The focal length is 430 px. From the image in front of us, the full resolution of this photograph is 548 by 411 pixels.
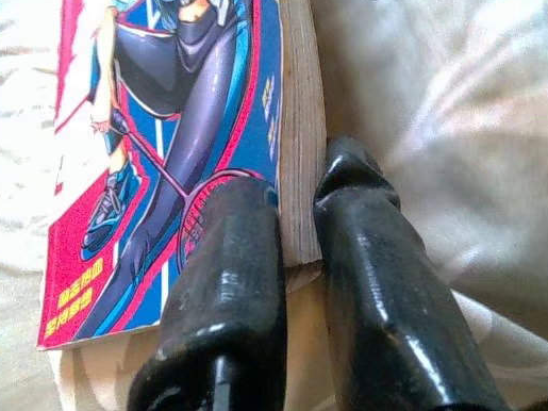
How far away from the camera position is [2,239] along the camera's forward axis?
20.1cm

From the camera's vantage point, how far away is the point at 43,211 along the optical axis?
0.663 feet

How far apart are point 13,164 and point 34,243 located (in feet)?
0.16

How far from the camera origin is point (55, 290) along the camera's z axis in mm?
173

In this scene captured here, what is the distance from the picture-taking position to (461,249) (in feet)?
0.34

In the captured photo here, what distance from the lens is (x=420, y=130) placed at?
0.355 feet

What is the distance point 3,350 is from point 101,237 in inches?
3.41

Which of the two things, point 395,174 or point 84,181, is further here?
point 84,181

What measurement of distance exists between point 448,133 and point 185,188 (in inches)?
2.95

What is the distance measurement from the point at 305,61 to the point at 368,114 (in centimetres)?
2.2

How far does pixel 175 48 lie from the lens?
14.5 centimetres

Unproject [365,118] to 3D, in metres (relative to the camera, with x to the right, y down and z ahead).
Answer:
(0.024, -0.023, 0.114)

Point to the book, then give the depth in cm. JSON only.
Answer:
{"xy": [165, 129], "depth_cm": 14.3}

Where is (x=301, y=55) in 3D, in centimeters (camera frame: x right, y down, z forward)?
(0.7, -4.0, 11.5)

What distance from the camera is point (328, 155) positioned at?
101mm

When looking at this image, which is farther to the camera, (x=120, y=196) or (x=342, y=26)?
(x=120, y=196)

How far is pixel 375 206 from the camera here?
0.08 metres
